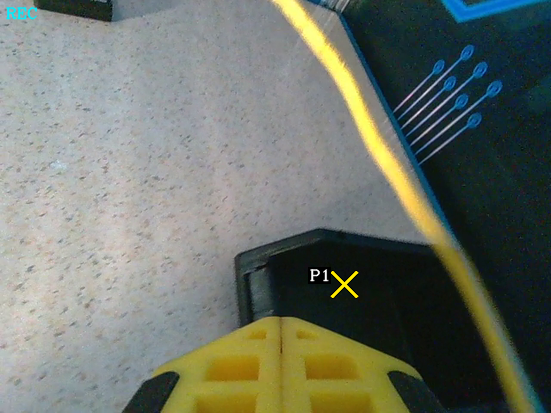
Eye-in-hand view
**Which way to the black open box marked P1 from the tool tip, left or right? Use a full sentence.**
With respect to the fingers, the black open box marked P1 is located on the right.

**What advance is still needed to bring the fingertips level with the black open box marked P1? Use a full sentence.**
In the gripper's forward direction, the gap from the tips to the black open box marked P1 measures 17 centimetres.

